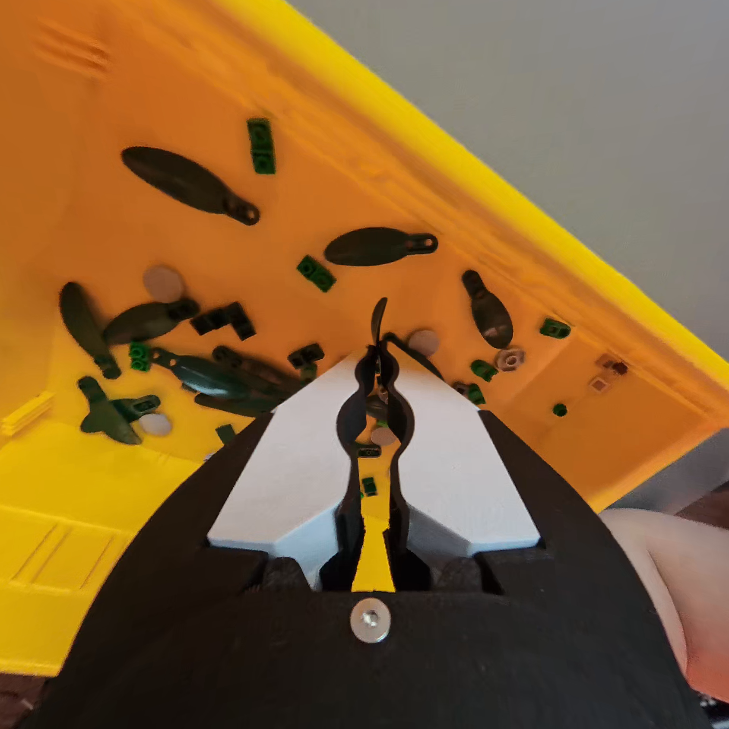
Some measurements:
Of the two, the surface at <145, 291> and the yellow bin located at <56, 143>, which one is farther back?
The surface at <145, 291>, by depth.
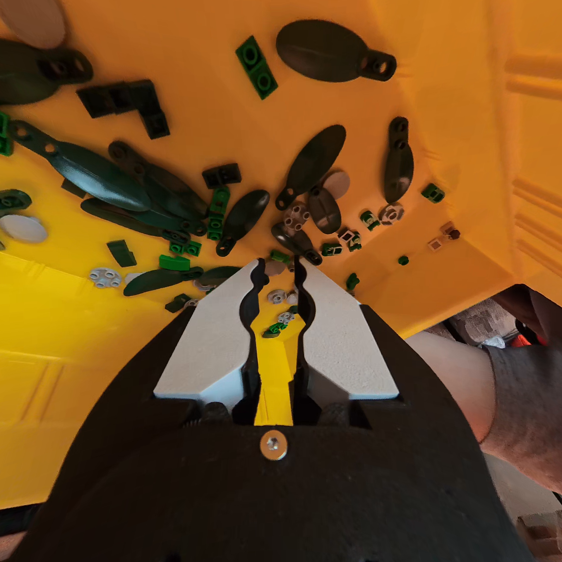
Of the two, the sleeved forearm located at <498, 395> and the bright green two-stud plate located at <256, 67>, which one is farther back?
The sleeved forearm, by depth.
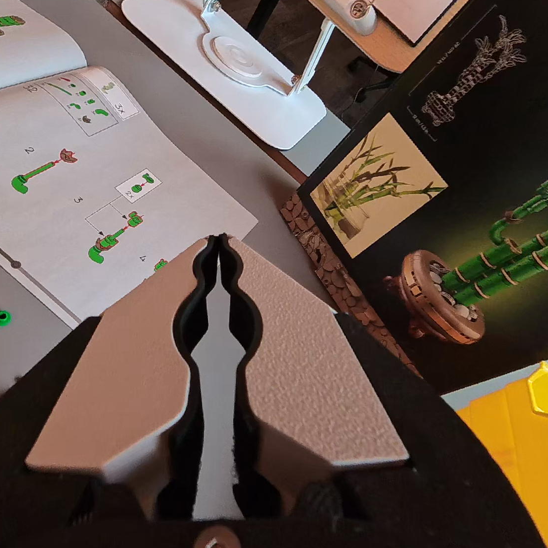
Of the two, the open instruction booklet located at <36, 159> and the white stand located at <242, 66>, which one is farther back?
The white stand, by depth.
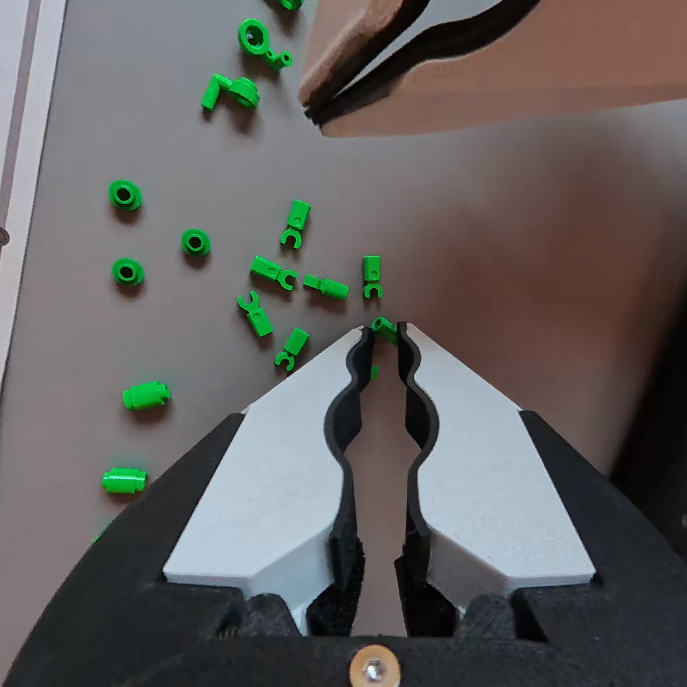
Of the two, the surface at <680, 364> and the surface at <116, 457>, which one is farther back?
The surface at <680, 364>, by depth.
